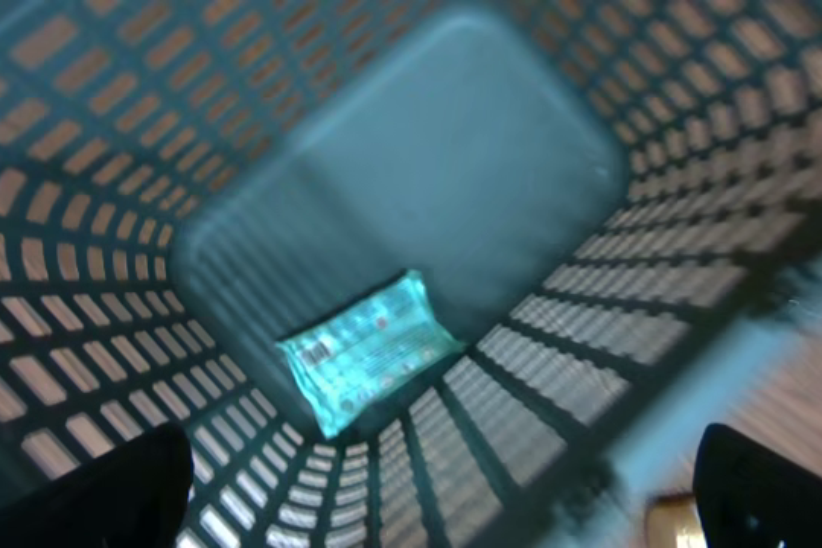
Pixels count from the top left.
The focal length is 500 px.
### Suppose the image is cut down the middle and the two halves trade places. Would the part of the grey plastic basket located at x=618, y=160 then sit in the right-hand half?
no

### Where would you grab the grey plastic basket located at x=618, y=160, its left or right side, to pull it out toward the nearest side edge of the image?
right

